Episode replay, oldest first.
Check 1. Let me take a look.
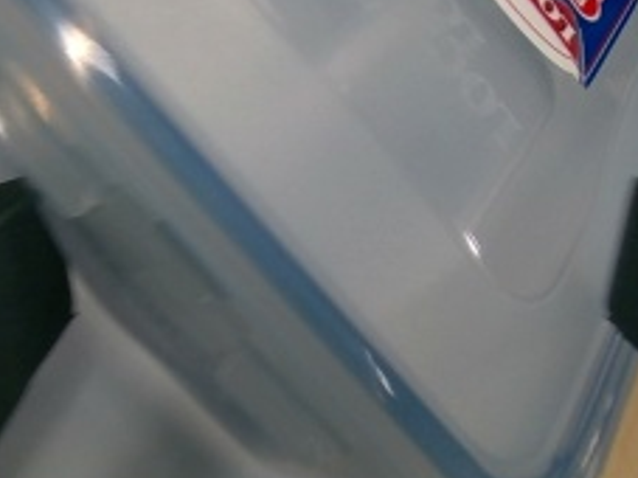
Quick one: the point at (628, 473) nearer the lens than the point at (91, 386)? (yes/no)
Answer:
no
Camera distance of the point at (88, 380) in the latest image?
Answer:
approximately 124 millimetres
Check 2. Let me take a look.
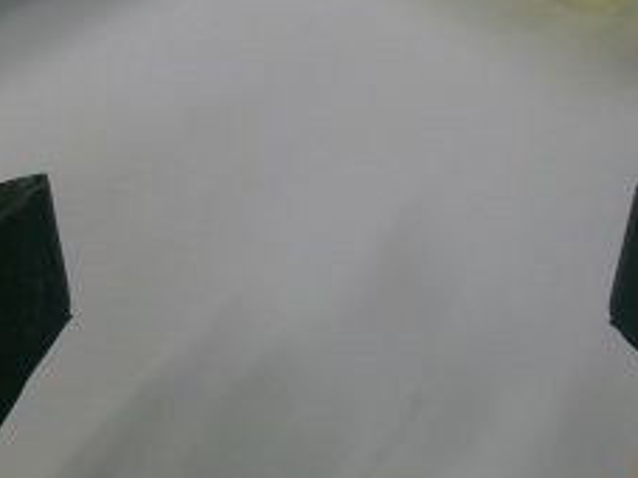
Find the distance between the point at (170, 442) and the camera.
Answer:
approximately 128 millimetres
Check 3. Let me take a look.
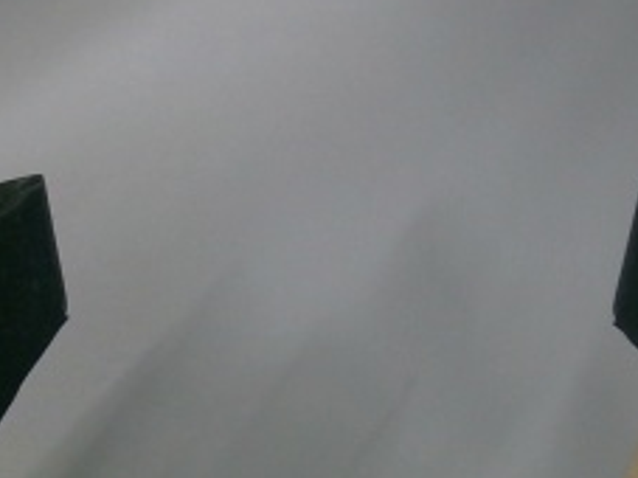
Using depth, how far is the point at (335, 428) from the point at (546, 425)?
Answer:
approximately 45 millimetres
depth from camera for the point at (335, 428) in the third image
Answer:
approximately 127 millimetres
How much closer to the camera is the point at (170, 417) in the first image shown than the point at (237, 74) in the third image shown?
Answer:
43 millimetres
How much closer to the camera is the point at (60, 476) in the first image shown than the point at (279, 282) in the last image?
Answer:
26 millimetres
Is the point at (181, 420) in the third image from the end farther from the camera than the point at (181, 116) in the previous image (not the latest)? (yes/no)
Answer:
no
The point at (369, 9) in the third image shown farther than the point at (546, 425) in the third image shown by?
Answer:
approximately 60 millimetres
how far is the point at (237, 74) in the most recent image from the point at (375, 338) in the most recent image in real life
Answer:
approximately 85 millimetres
